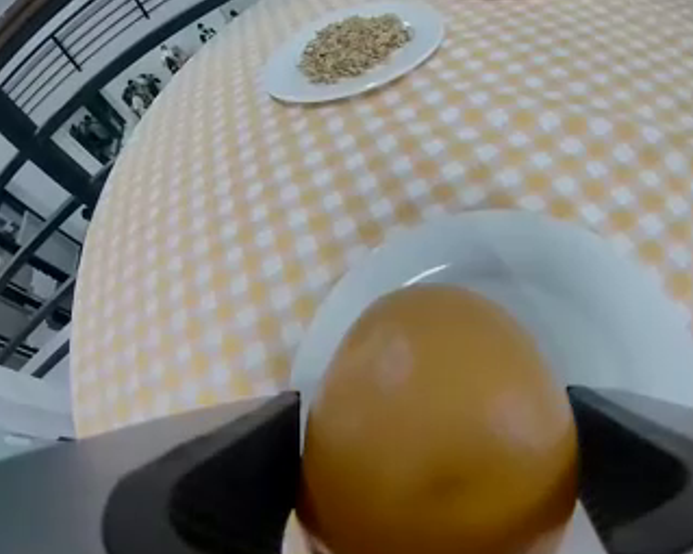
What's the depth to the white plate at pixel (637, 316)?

9.2 cm

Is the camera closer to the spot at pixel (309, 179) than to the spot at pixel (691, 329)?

no

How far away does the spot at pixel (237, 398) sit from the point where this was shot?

15.4 cm

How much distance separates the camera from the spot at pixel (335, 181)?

18.4 cm

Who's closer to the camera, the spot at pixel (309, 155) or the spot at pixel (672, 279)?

the spot at pixel (672, 279)

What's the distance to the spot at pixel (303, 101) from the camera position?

22.4 cm

